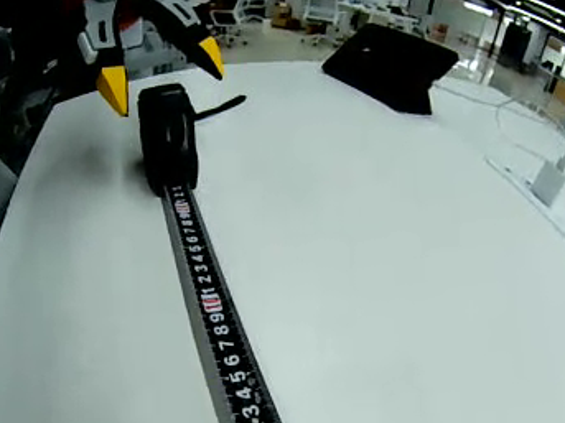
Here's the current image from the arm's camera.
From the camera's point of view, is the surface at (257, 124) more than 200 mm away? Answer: yes
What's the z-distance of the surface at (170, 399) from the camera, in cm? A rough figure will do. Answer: approximately 16 cm
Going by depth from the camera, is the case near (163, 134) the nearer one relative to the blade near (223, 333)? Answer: no
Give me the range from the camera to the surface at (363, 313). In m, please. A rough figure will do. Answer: approximately 0.21 m
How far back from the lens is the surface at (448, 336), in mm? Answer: approximately 196 mm
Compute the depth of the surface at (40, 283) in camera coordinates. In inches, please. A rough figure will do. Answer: approximately 8 in
